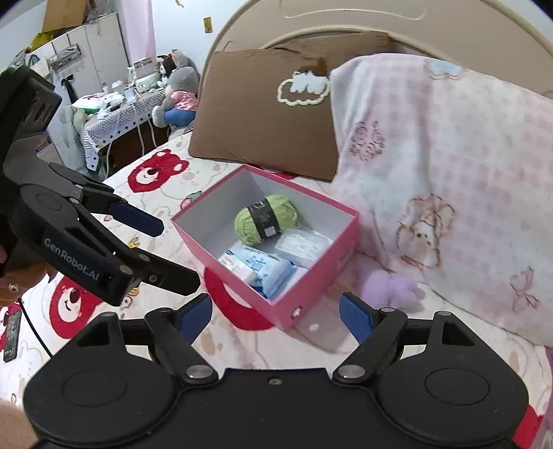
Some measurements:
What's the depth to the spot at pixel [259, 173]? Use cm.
53.0 cm
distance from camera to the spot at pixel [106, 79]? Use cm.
191.7 cm
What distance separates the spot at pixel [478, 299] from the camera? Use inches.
12.4 in
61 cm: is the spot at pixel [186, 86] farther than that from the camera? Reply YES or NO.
YES
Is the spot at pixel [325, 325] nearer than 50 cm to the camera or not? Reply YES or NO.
YES
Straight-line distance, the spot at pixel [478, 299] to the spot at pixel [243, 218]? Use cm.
45.3 cm
